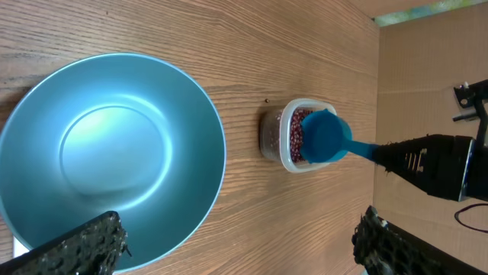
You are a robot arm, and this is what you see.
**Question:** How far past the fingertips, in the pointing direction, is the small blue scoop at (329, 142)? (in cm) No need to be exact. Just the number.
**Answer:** 28

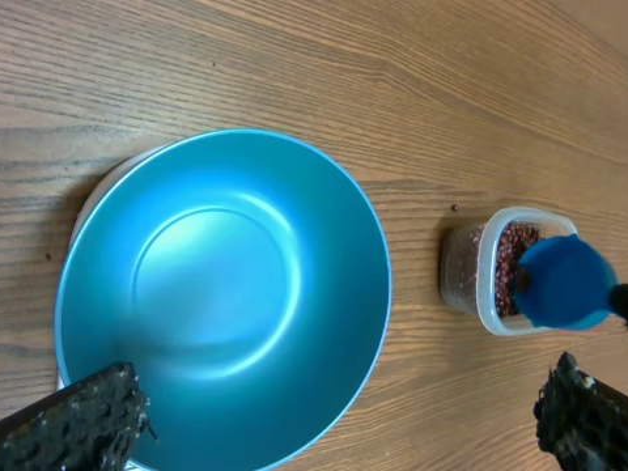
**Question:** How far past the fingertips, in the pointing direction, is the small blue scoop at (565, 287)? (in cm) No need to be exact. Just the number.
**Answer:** 25

